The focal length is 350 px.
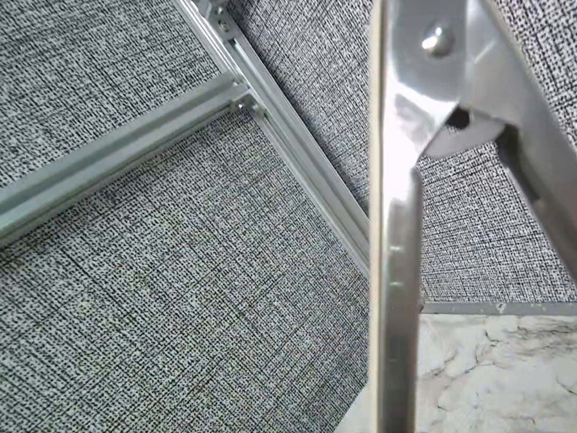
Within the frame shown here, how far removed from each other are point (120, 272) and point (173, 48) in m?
0.269

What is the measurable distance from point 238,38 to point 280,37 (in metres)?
0.070

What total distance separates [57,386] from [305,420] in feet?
0.896

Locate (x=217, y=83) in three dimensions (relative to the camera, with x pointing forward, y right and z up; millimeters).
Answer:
(506, -81, 156)

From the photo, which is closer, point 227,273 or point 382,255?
point 382,255

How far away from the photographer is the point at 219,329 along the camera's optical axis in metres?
0.467

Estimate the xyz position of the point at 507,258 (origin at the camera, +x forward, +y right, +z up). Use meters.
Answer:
(0.351, 0.247, -0.044)

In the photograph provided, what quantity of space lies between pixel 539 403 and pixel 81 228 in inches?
18.86

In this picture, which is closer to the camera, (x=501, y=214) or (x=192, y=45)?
(x=501, y=214)

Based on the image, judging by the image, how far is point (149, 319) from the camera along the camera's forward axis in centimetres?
44.5

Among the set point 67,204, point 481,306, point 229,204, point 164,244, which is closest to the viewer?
point 481,306

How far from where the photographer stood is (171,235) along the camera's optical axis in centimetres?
47.2

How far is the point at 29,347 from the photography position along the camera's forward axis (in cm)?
40.8

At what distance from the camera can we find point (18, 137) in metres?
0.446

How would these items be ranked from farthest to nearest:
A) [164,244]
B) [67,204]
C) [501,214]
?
[164,244], [67,204], [501,214]

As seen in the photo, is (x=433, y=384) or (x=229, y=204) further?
(x=229, y=204)

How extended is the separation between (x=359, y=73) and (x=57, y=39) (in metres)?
0.329

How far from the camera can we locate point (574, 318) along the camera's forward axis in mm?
278

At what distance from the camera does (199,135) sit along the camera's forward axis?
1.663ft

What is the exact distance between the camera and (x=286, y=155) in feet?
1.740

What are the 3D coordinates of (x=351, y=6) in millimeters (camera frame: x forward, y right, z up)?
(348, 63, 186)

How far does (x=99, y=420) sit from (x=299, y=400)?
21.8cm

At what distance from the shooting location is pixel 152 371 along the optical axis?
17.18 inches
